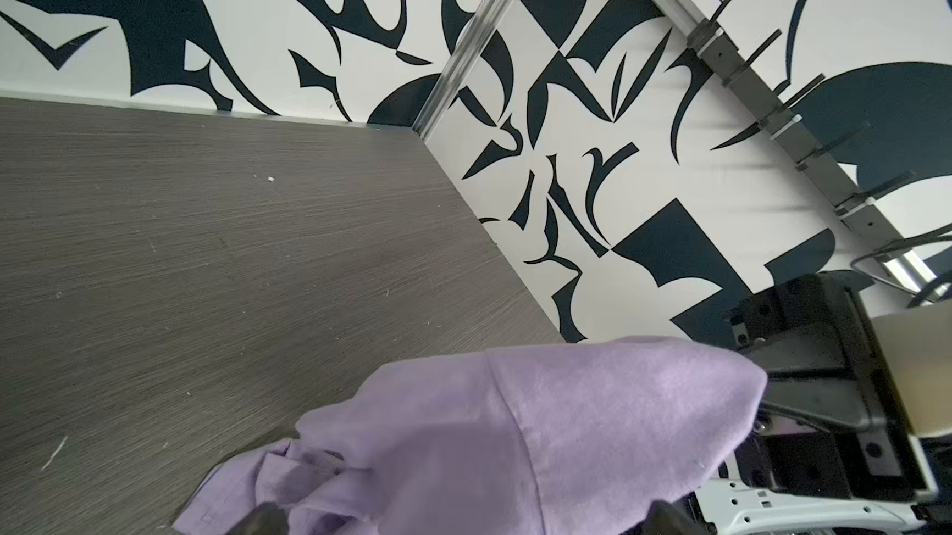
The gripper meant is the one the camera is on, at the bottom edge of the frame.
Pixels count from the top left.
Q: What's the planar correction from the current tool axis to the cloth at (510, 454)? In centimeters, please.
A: It's 2.7 centimeters to the right and 5.1 centimeters down.
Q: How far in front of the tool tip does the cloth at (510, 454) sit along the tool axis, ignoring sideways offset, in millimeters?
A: Approx. 71 millimeters.
